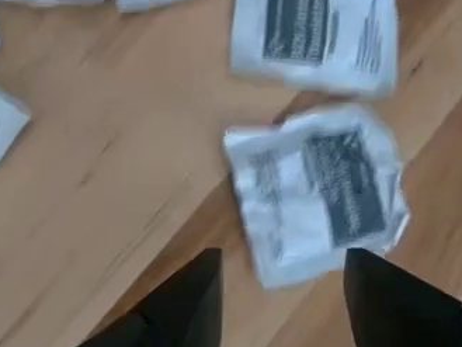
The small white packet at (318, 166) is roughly 56 millimetres across.
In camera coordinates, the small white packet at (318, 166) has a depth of 147 millimetres.
